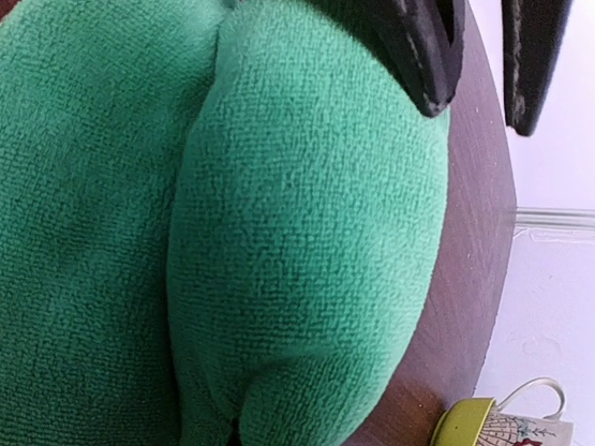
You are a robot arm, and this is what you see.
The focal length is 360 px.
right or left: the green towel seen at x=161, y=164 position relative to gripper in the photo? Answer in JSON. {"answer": "left"}
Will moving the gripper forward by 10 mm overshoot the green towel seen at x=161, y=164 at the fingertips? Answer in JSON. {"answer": false}
